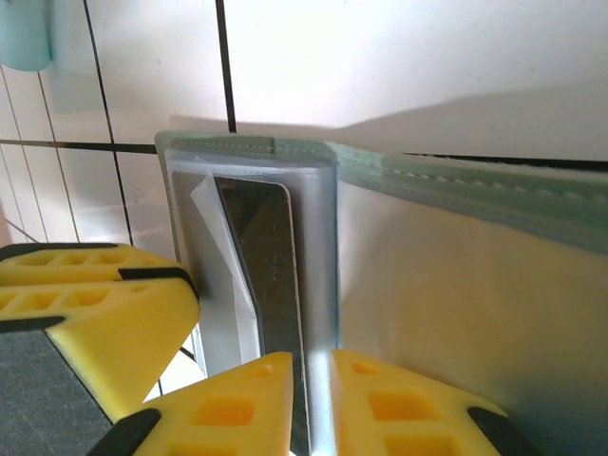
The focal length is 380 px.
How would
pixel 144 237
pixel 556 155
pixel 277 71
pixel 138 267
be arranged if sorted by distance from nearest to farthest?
pixel 556 155, pixel 277 71, pixel 138 267, pixel 144 237

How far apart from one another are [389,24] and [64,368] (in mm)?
110

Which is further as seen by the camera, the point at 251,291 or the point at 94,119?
the point at 94,119

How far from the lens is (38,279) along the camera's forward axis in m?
0.118

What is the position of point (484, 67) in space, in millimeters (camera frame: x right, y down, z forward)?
(32, -29, 66)

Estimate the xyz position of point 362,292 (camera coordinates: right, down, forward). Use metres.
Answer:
(0.015, 0.015, 0.096)

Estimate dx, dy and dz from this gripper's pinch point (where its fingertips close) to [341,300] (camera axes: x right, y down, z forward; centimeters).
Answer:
(0.8, -1.6, 0.9)

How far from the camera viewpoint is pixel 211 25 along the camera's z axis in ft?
0.369

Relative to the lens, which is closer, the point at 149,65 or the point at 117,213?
the point at 149,65

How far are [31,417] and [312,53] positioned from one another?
0.380 feet

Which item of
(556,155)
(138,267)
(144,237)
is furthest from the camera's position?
(144,237)

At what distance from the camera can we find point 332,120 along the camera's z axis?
0.091 m

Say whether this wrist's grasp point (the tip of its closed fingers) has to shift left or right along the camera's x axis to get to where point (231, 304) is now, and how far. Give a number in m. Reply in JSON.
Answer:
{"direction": "left", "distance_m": 0.025}

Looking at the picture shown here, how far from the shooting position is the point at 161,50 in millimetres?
135

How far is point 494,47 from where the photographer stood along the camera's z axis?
64 mm

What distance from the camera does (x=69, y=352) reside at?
0.303 feet

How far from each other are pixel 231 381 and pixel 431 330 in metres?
0.045

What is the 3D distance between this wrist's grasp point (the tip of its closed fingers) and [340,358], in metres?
0.013

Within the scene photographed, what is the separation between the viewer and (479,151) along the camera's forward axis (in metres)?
0.070

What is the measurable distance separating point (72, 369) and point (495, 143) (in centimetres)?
10.9

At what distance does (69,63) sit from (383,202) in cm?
20.0

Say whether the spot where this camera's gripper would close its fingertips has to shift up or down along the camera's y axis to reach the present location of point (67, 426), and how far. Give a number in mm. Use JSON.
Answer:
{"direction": "down", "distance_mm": 17}

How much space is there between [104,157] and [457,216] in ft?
0.617

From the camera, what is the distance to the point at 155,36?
0.443 ft

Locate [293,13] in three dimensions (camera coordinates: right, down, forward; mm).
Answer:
(-3, -53, 91)

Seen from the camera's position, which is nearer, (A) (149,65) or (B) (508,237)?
(B) (508,237)

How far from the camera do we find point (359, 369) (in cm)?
8.0
